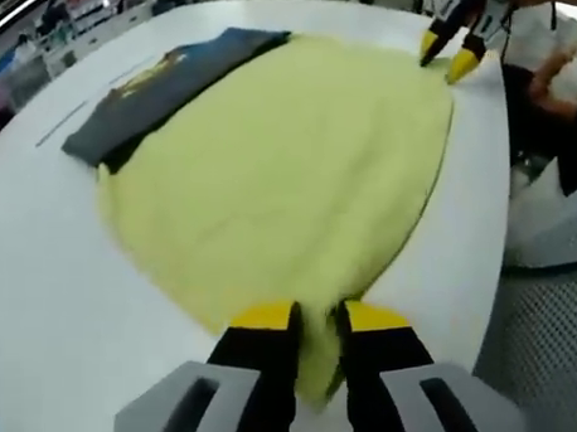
Which is nearer to us in this shot, the large pale yellow garment located at (x=281, y=164) or point (x=266, y=105)?
the large pale yellow garment located at (x=281, y=164)
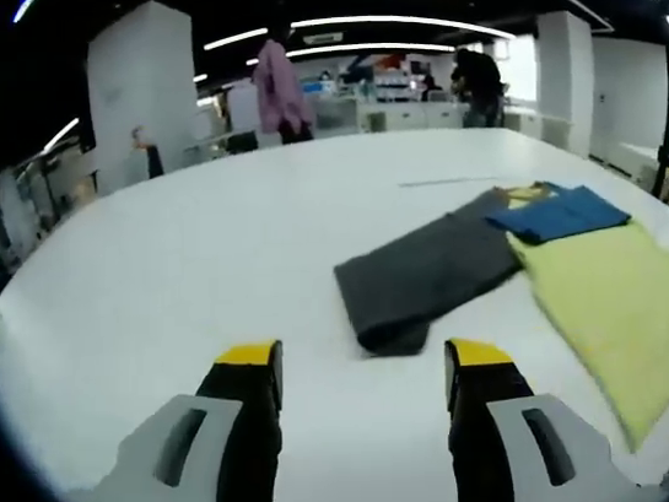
Which is nearer to us in this shot, the blue sleeve located at (x=560, y=214) or the grey sleeve located at (x=431, y=275)?
the grey sleeve
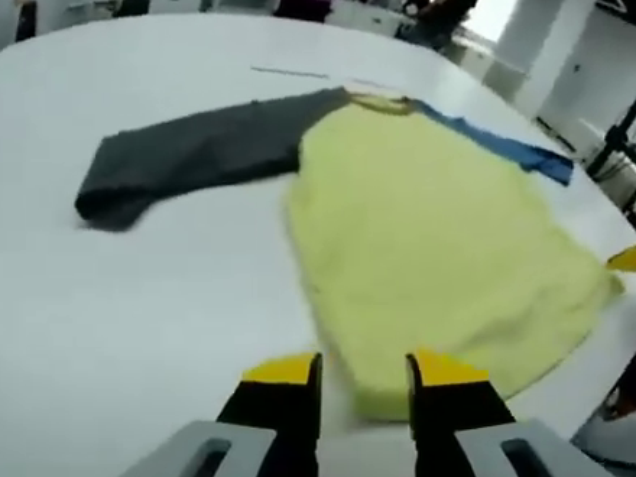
Which is nearer to us in this shot, point (x=493, y=45) or point (x=175, y=42)?
point (x=175, y=42)
